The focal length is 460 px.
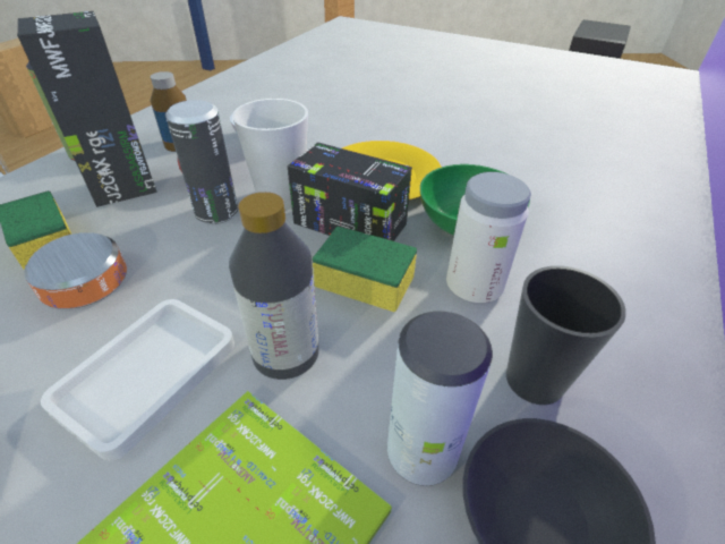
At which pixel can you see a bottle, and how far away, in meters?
(274, 289), 0.319 meters

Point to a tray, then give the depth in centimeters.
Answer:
(137, 377), 38.8 centimeters

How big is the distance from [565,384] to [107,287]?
430 mm

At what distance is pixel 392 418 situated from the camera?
11.89 inches

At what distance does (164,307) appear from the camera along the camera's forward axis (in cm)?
43.5

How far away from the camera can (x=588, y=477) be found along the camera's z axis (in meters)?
0.319

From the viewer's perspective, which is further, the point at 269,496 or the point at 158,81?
the point at 158,81

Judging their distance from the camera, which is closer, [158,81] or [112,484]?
[112,484]

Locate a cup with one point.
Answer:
[272, 144]

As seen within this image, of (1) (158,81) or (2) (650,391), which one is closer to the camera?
(2) (650,391)

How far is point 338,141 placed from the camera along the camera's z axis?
2.347ft

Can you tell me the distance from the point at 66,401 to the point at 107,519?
0.385ft

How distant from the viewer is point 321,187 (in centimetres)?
49.7

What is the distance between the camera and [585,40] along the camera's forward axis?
4.082 feet

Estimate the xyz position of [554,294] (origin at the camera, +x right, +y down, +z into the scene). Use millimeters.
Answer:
(154, 18, 365)

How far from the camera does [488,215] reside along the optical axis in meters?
0.388

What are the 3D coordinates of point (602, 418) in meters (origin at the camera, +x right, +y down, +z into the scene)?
(0.194, 0.119, 0.369)

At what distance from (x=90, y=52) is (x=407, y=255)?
0.392m

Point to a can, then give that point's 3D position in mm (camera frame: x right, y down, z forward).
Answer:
[76,270], at (-276, -2, 439)

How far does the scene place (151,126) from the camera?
74.5cm

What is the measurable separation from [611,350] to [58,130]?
0.727 metres
